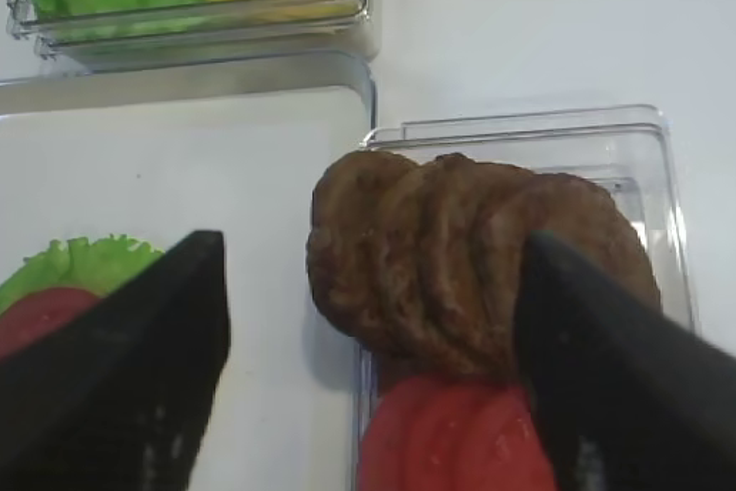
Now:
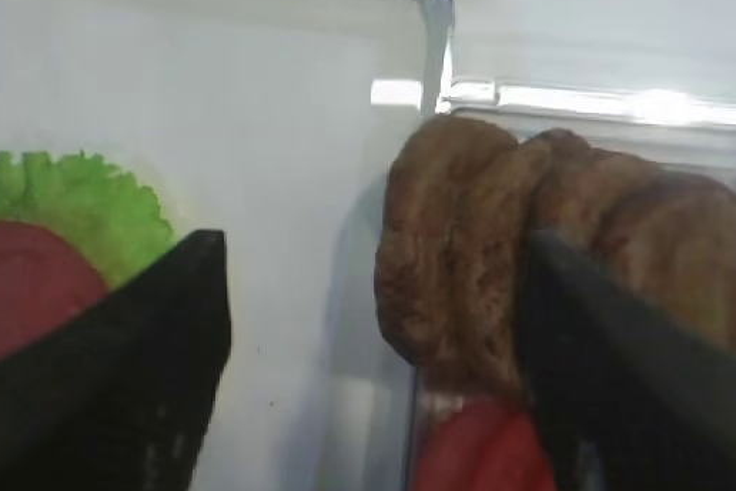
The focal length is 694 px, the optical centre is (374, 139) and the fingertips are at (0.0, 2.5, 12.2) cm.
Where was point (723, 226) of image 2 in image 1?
[586, 209]
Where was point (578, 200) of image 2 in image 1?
[458, 194]
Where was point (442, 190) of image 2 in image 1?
[354, 197]
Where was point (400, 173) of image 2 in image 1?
[320, 187]
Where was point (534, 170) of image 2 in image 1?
[427, 180]
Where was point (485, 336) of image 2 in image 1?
[395, 302]
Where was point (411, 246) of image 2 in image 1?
[328, 235]
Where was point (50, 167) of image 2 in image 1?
[88, 248]
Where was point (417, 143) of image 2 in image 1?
[334, 165]
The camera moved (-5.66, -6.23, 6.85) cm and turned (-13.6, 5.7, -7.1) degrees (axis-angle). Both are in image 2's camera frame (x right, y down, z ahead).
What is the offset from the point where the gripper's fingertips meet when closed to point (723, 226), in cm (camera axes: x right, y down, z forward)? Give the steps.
Match in image 1: (586, 209)
Lens distortion: small
Corrected for the turn = (586, 209) rotated by (13.6, -5.7, 7.1) degrees = (513, 65)
Disparity in x = 513 − 723 = -210 px
Pixels from centre = 513 − 374 = 139 px
Depth = (focal length × move right − pixels from centre × move ahead) ÷ disparity = (694 × (-5.66) − 139 × 6.85) ÷ (-210) = (-3928.04 − 952.15) ÷ (-210) = -4880.19 ÷ (-210) = 23.2 cm
Right of the camera ≈ 11.5 cm
Down from the camera ≈ 2.9 cm
From the fingertips = (right, down, depth) − fingertips = (11.5, 2.9, 23.2) − (0.0, 2.5, 12.2) = (11.5, 0.4, 11.0) cm
Is that point where the fingertips would close? no
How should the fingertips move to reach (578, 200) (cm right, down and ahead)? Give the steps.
Match in image 1: (458, 194)
Lens distortion: small
Corrected for the turn = (458, 194) rotated by (13.6, -5.7, 7.1) degrees = (392, 34)
Disparity in x = 392 − 578 = -186 px
Pixels from centre = 392 − 374 = 18 px
Depth = (focal length × move right − pixels from centre × move ahead) ÷ disparity = (694 × (-5.66) − 18 × 6.85) ÷ (-186) = (-3928.04 − 123.3) ÷ (-186) = -4051.34 ÷ (-186) = 21.8 cm
Right of the camera = (x − centre x) × depth ÷ focal length = (578 − 374) × 21.8 ÷ 694 = 6.4 cm
Down from the camera = (y − centre y) × depth ÷ focal length = (200 − 139) × 21.8 ÷ 694 = 1.9 cm
From the fingertips = (right, down, depth) − fingertips = (6.4, 1.9, 21.8) − (0.0, 2.5, 12.2) = (6.4, -0.6, 9.6) cm
Is that point where the fingertips would close? no
